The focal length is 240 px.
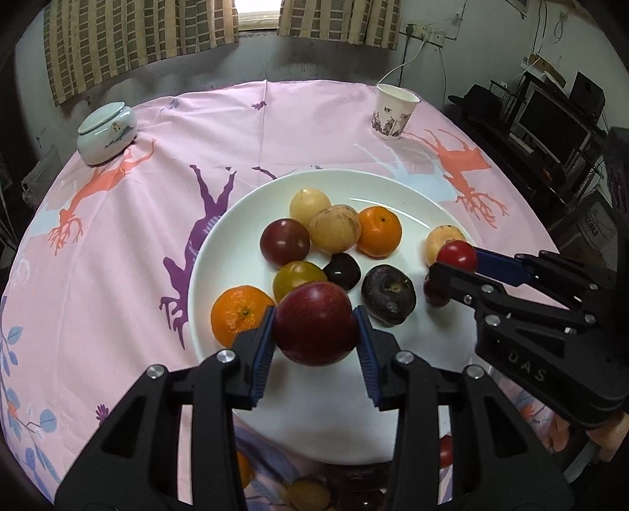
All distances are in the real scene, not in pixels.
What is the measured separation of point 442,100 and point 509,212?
107.9cm

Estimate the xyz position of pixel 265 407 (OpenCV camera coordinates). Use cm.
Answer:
(-3.2, 10.2, 12.9)

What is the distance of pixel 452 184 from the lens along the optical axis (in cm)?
29.5

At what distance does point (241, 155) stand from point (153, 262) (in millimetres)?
188

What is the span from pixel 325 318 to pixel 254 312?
6.0cm

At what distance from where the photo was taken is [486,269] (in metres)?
0.138

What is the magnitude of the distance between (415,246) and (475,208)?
0.465ft

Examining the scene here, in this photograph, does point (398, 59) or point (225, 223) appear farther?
point (398, 59)

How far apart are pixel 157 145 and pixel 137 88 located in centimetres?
81.2

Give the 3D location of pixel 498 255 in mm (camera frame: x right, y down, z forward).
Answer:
(125, 4, 129)

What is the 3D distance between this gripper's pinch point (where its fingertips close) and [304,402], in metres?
0.071

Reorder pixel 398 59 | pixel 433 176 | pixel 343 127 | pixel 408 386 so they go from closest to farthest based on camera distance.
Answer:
1. pixel 408 386
2. pixel 433 176
3. pixel 343 127
4. pixel 398 59

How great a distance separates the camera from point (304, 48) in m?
0.732

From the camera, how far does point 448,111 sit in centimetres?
101.9

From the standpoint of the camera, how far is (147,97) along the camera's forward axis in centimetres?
70.7

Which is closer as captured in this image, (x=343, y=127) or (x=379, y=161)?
(x=379, y=161)

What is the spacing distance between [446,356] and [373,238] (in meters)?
0.120

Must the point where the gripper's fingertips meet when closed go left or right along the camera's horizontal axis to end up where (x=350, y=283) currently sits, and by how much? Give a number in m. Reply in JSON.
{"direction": "right", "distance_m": 0.027}

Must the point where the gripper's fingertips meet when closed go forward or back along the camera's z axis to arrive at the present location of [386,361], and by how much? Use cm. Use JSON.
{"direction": "back", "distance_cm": 5.3}

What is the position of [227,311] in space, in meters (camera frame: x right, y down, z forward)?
(-0.053, 0.038, 0.136)

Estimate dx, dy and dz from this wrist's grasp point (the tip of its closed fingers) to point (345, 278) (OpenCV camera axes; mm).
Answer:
(24, -13, 52)

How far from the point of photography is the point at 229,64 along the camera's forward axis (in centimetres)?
72.3

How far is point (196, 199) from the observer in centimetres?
24.7

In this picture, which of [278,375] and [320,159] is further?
[320,159]

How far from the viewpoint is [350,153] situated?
0.322m

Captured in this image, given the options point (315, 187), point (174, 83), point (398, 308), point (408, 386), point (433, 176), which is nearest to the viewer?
point (408, 386)

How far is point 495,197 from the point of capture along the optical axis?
29.4 cm
